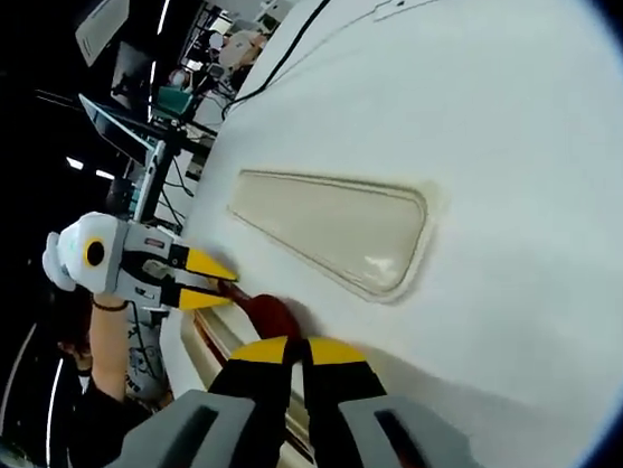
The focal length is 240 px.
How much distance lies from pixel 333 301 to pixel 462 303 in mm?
90

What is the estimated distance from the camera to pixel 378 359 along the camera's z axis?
0.125m

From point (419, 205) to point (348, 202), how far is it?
0.199 ft

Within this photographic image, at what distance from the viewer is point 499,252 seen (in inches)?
3.67

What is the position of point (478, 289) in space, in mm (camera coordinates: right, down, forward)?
(86, 29, 97)

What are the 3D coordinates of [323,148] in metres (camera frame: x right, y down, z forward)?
(0.013, -0.086, 0.227)

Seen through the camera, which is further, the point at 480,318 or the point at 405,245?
the point at 405,245

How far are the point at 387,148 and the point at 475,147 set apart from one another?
0.071 metres

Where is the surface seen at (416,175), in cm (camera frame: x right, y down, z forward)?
(7.1, -3.9, 14.4)

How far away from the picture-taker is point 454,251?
0.113 metres

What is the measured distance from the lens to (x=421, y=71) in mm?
156

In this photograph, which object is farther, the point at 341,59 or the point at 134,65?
the point at 134,65

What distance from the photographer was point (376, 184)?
166 millimetres

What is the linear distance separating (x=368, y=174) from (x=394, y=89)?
0.299 feet

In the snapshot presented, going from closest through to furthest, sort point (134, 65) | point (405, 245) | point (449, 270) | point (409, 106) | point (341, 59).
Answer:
point (449, 270), point (405, 245), point (409, 106), point (341, 59), point (134, 65)

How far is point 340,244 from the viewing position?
17.4 centimetres

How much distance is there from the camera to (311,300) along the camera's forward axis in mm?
180

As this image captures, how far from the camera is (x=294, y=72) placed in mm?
355

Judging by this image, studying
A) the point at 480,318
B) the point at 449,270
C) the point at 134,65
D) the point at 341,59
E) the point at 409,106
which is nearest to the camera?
the point at 480,318

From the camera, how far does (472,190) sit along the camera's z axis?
112mm

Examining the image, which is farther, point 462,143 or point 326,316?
point 326,316

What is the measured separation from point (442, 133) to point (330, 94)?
165mm

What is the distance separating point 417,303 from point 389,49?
0.830 ft
